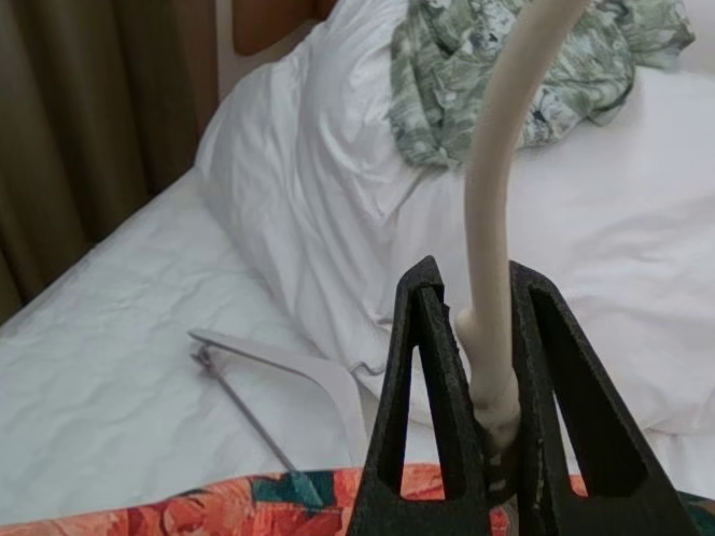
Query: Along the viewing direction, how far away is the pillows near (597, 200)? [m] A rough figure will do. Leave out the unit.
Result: 0.85
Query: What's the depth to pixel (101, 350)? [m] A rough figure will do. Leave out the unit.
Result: 1.02
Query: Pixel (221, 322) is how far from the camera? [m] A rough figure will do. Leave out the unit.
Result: 1.07
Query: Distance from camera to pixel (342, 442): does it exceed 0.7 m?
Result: Yes.
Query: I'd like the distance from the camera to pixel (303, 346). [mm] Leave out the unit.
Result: 1035
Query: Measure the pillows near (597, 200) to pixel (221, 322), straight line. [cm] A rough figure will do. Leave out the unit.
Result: 58
